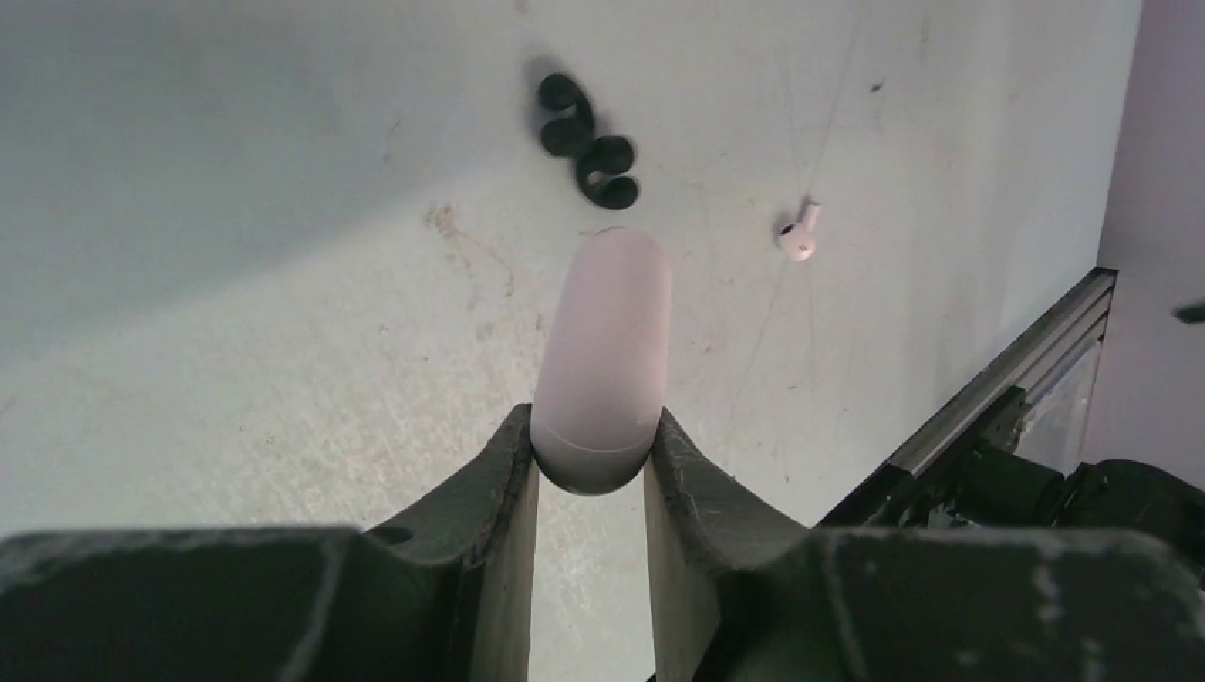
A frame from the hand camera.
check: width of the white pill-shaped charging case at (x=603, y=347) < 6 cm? yes
